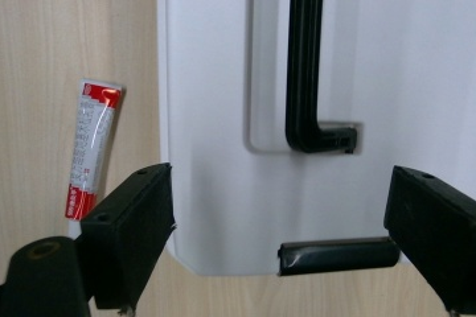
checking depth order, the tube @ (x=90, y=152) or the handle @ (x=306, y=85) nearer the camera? That would be the handle.
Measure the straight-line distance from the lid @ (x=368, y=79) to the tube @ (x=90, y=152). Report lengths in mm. Straight line: 217 mm.
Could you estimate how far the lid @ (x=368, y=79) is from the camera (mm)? It's about 139 mm away.
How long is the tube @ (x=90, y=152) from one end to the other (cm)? Roughly 12 cm.
